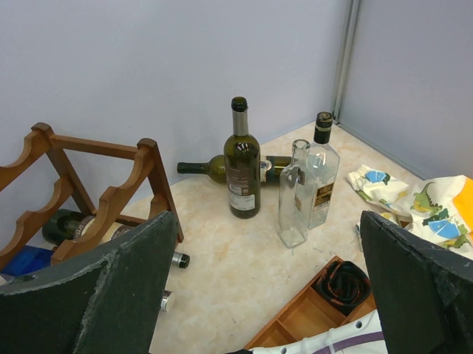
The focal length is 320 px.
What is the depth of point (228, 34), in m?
0.71
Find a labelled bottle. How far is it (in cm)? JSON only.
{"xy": [324, 158], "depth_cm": 59.4}
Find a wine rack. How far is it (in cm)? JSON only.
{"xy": [47, 143], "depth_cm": 56.3}
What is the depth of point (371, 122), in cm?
100.4
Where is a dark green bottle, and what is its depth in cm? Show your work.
Location: (242, 147)
Endpoints: (225, 157), (259, 157)
Size in the image = 259 - 225 = 34 px
Physical size ≈ 6.9 cm
Depth = focal length × physical size / size in the image = 320 × 6.9 / 34 = 64.9 cm
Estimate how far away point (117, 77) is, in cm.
61.8
